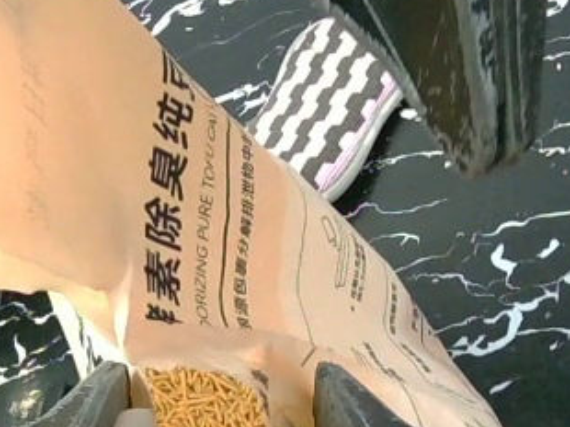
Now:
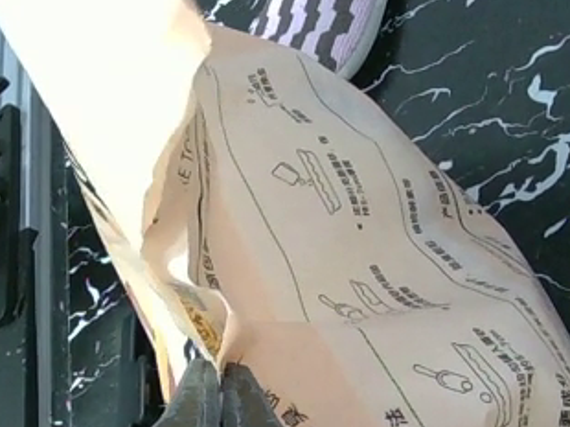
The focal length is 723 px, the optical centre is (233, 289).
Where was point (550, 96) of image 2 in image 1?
[510, 266]
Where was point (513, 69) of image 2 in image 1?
[480, 233]
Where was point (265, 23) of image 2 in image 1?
[254, 133]
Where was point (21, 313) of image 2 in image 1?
out of view
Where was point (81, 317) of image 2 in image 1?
[1, 373]
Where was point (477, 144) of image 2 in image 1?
[437, 293]
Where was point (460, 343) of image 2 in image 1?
out of view
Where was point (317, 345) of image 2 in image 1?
out of view
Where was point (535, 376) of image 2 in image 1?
out of view
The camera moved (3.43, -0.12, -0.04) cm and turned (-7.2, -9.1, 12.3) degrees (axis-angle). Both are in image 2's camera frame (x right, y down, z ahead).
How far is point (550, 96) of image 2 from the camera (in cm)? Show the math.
Match in image 1: (510, 266)
Lens distortion: small
Corrected for the turn = (510, 266) rotated by (7.2, 9.1, -12.3) degrees = (634, 92)
Disparity in x = 634 - 550 = 84 px
Pixels from centre = 634 - 233 = 401 px
Depth = (focal length · move right - pixels from centre · move ahead) / disparity = (723 · 3.43 - 401 · (-0.04)) / 84 = (2479.89 - (-16.04)) / 84 = 2495.93 / 84 = 29.7 cm
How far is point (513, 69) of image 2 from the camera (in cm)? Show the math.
Match in image 1: (480, 233)
Lens distortion: small
Corrected for the turn = (480, 233) rotated by (7.2, 9.1, -12.3) degrees = (594, 64)
Disparity in x = 594 - 513 = 81 px
Pixels from centre = 594 - 233 = 361 px
Depth = (focal length · move right - pixels from centre · move ahead) / disparity = (723 · 3.43 - 361 · (-0.04)) / 81 = (2479.89 - (-14.44)) / 81 = 2494.33 / 81 = 30.8 cm
